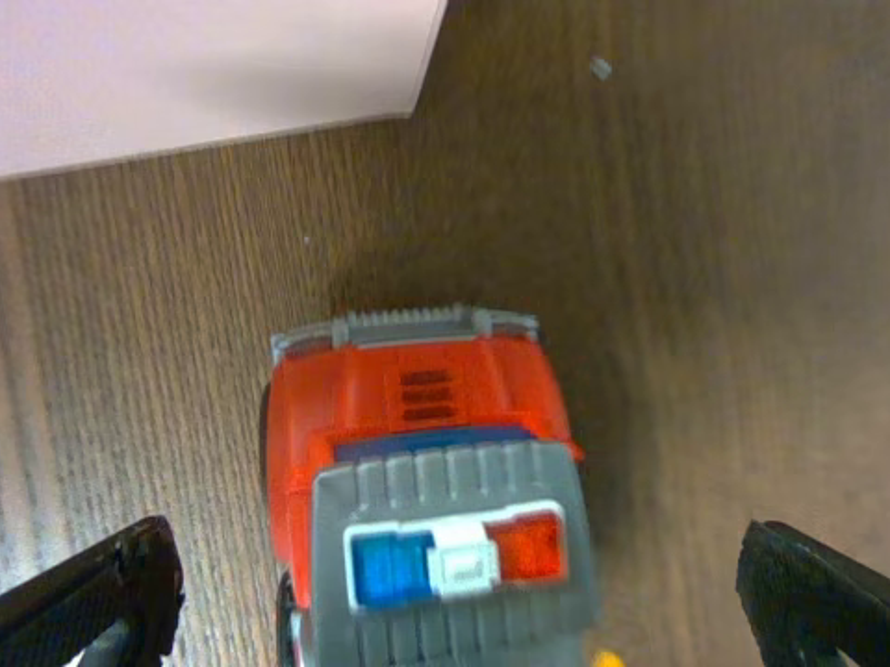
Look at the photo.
**Shift needed to aim at the truck @ (427, 512), excluding any forward motion, in inches?**
Left by 0.2 in; up by 0.5 in.

